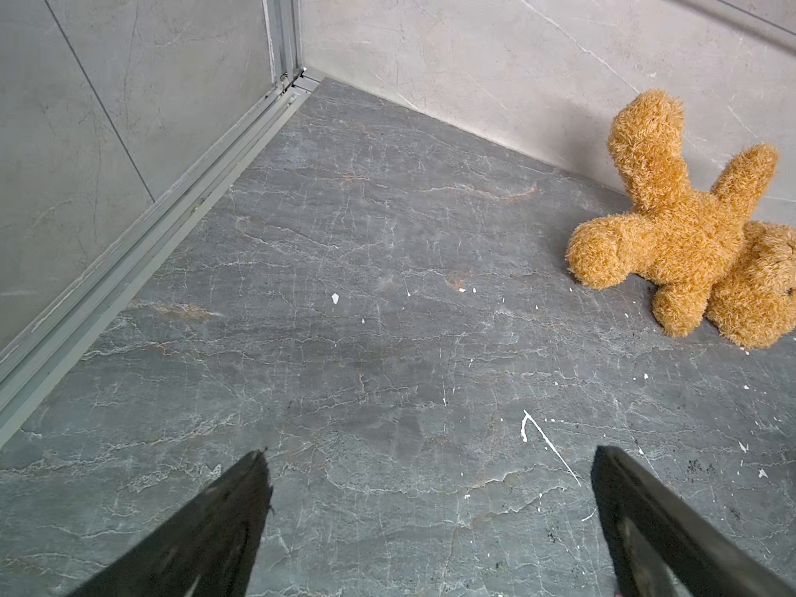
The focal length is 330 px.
How far does the arm still need to advance before the fingertips are even with the brown teddy bear at 679,241? Answer: 0.296 metres
Determine if the brown teddy bear at 679,241 is positioned left of the end effector. Answer: no
